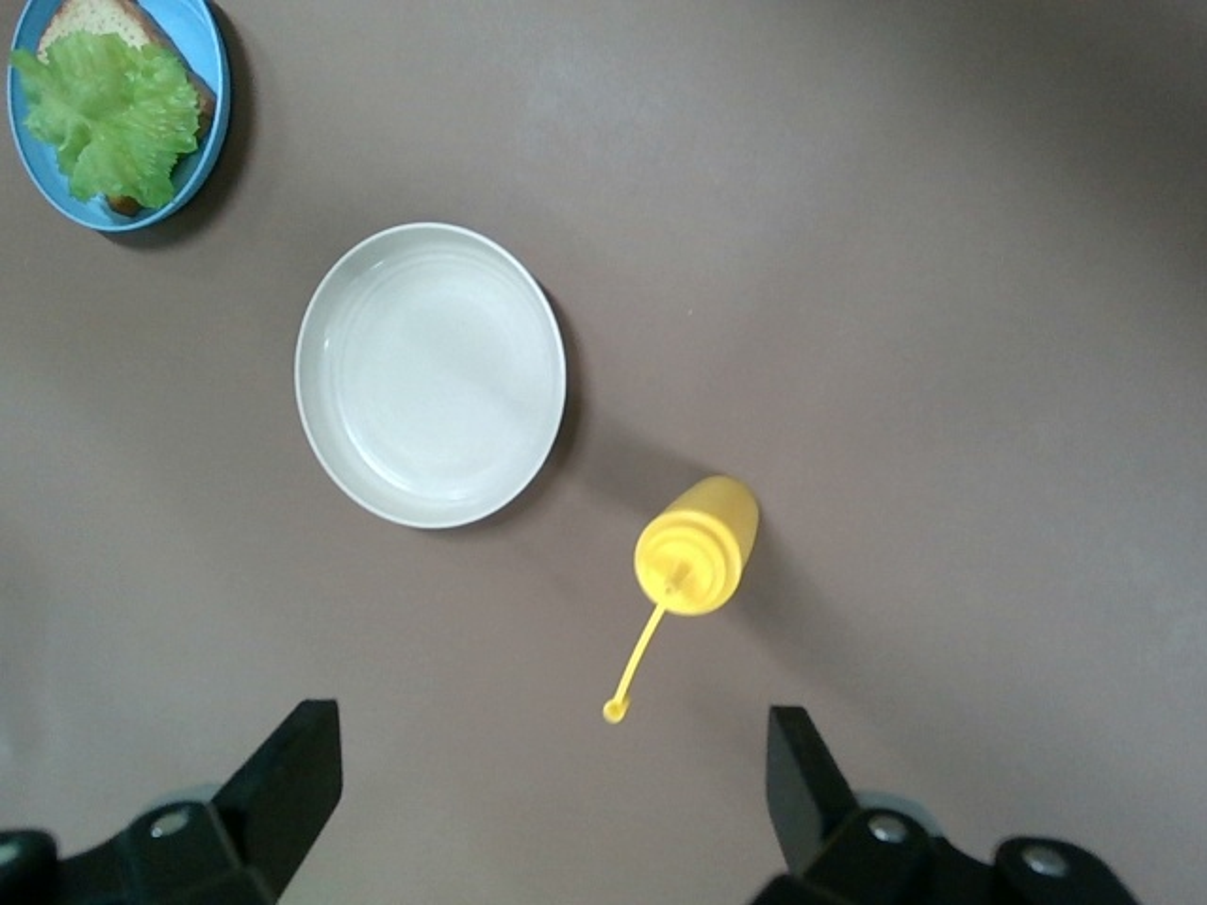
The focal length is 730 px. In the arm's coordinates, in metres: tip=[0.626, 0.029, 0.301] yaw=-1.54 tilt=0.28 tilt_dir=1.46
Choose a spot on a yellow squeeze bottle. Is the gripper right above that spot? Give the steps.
Yellow squeeze bottle: pixel (693, 551)
Going straight down, the gripper lands at: (678, 567)
Error right in the picture ≈ 0.006 m
Error up in the picture ≈ 0.008 m
Picture right, in the arm's axes = (cos(yaw), sin(yaw)) = (cos(-1.54), sin(-1.54)) = (0.031, -1.000)
Picture up, in the arm's axes = (-sin(yaw), cos(yaw)) = (1.000, 0.031)
Move = error right × picture right + error up × picture up = 0.006 × (0.031, -1.000) + 0.008 × (1.000, 0.031) = (0.008, -0.006) m
New position = tip + move = (0.626, 0.029) + (0.008, -0.006) = (0.634, 0.023) m
Distance to move = √(0.008² + (-0.006)²) = 0.010 m
Lined up (within 0.02 m)? 0.010 < 0.02, so yes
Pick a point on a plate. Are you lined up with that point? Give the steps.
Plate: pixel (429, 368)
Going straight down, the gripper lands at: (678, 567)
Error right in the picture ≈ -0.196 m
Error up in the picture ≈ 0.095 m
Picture right, in the arm's axes = (cos(yaw), sin(yaw)) = (cos(-1.54), sin(-1.54)) = (0.031, -1.000)
Picture up, in the arm's axes = (-sin(yaw), cos(yaw)) = (1.000, 0.031)
Move = error right × picture right + error up × picture up = -0.196 × (0.031, -1.000) + 0.095 × (1.000, 0.031) = (0.089, 0.199) m
New position = tip + move = (0.626, 0.029) + (0.089, 0.199) = (0.715, 0.228) m
Distance to move = √(0.089² + 0.199²) = 0.218 m
Lined up (within 0.02 m)? 0.218 ≥ 0.02, so no
